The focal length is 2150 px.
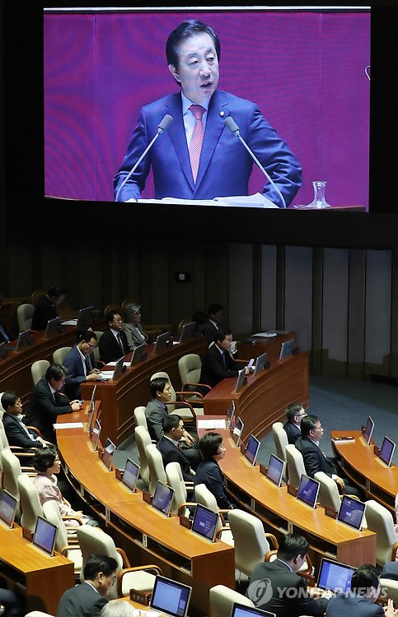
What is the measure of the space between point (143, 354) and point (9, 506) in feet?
28.7

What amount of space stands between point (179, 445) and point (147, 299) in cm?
1298

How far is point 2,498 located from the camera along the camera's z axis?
14164 mm

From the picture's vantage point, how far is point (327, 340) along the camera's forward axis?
28.3m

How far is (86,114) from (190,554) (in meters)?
16.3

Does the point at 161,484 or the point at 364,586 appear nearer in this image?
the point at 364,586

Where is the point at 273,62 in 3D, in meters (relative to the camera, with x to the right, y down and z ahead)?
(0.88, -2.92, 25.53)

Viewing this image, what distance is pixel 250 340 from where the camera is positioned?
24672mm

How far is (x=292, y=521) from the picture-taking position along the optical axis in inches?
565

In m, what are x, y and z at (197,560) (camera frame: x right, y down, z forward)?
(-0.01, 1.53, 13.02)

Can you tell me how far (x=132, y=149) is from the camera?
2756 cm

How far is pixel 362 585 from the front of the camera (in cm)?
1151

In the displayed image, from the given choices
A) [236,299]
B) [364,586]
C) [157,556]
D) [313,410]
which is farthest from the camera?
[236,299]

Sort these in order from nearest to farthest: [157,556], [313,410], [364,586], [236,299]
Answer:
1. [364,586]
2. [157,556]
3. [313,410]
4. [236,299]

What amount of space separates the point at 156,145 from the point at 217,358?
5612mm

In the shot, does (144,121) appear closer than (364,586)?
No

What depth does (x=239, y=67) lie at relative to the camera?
25875 mm

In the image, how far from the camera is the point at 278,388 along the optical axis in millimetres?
22766

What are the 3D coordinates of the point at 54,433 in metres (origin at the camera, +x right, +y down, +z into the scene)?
(-1.29, 1.12, 19.19)

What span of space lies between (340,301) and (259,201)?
2.54m

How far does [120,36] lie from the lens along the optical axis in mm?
27719

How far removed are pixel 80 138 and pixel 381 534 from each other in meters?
15.0

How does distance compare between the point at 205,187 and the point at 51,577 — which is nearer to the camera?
the point at 51,577
